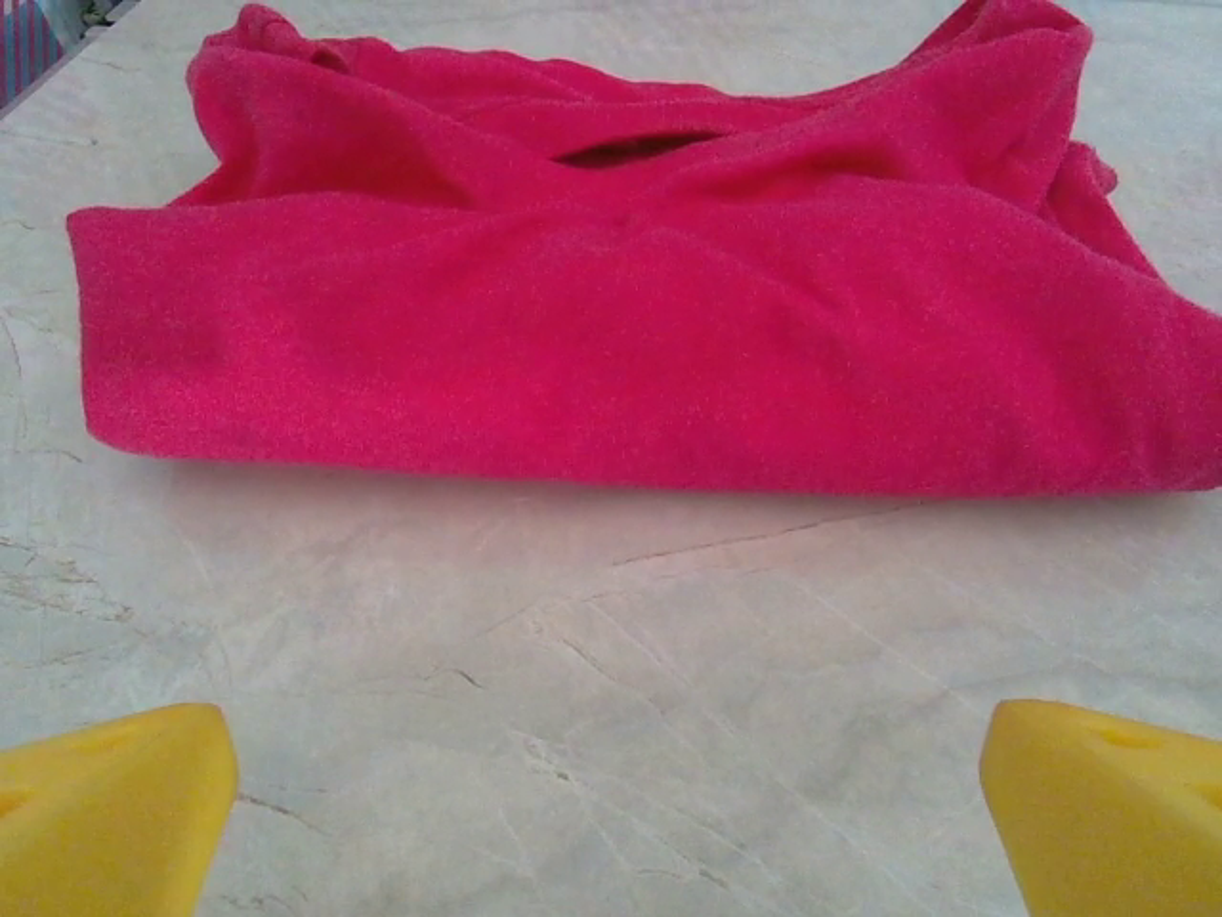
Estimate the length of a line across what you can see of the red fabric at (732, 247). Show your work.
Physical span ~ 26.3 cm
Opposite edges: (75, 247), (1137, 247)
Span in the image = 1137 - 75 = 1062 px
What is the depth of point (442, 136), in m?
0.19
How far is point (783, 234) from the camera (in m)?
0.16
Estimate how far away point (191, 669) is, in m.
0.15
